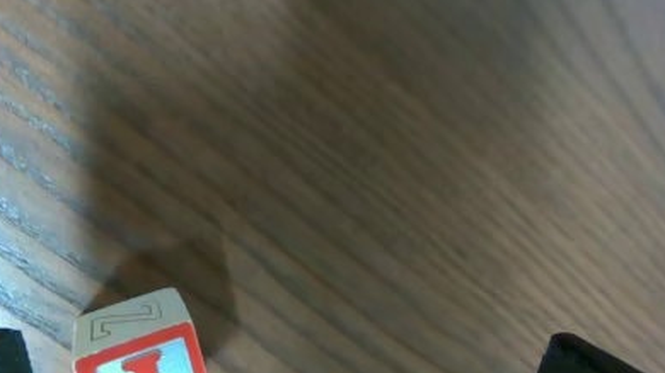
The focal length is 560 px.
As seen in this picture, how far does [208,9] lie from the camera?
0.528 ft

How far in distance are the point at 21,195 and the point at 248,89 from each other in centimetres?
7.2

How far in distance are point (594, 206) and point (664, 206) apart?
40 millimetres

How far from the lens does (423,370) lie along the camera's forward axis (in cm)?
20.8

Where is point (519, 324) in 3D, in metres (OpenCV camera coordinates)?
(0.072, 0.053, 0.225)

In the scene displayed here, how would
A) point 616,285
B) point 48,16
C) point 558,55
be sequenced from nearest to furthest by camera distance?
point 48,16 < point 558,55 < point 616,285

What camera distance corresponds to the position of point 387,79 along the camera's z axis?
18.9cm

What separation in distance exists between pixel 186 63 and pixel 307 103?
0.040 metres

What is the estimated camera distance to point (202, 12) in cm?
16.0

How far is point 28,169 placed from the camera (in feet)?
0.476

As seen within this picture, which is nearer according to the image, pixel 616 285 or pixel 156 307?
pixel 156 307

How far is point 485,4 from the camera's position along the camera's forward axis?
201 millimetres

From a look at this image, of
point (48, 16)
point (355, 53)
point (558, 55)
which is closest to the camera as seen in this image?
point (48, 16)

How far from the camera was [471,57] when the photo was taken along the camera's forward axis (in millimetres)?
202

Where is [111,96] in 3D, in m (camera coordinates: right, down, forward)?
(-0.063, -0.026, 0.152)

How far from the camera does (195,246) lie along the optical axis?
0.167 meters

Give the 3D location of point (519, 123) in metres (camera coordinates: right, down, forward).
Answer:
(0.069, -0.024, 0.214)

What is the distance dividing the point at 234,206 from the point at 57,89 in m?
0.062

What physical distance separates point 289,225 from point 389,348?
60 mm

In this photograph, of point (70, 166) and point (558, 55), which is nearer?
point (70, 166)

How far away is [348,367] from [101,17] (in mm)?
138

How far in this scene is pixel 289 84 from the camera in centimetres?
17.4

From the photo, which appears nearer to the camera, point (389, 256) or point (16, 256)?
point (16, 256)
